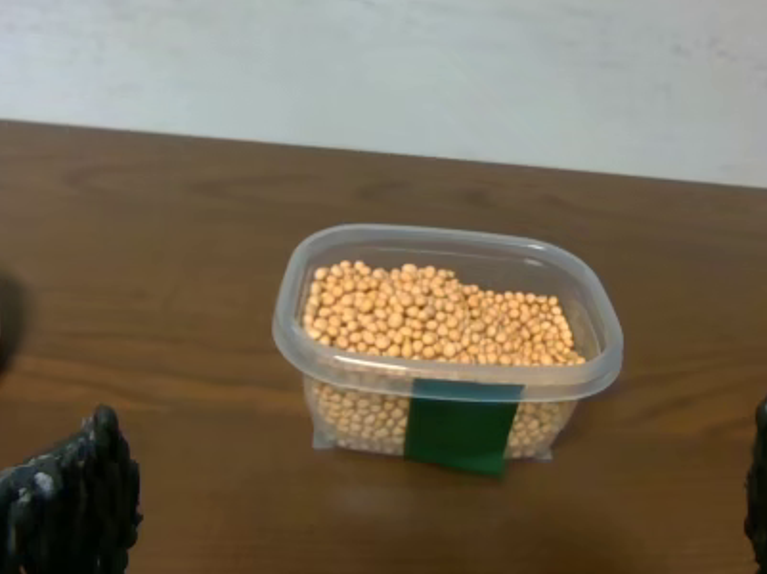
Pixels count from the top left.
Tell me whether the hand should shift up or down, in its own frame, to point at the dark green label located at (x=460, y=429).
down

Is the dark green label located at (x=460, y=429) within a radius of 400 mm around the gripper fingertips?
yes

